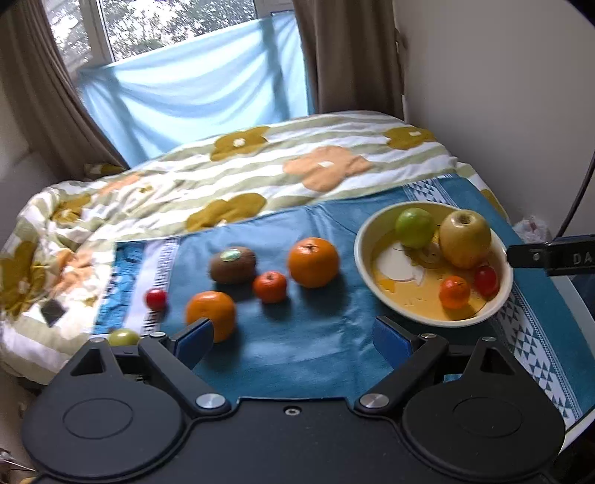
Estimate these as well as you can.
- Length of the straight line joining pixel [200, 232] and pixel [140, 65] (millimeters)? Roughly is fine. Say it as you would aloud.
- one thousand four hundred twenty-nine millimetres
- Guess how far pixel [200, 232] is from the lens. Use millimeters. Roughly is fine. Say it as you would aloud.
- four hundred fifty-five millimetres
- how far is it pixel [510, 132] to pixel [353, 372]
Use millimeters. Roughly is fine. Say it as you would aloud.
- nine hundred eighty-five millimetres
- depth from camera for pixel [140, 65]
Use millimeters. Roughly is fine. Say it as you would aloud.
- one thousand one hundred thirteen millimetres
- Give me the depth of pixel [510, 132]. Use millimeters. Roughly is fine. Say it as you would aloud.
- six hundred seventy-one millimetres
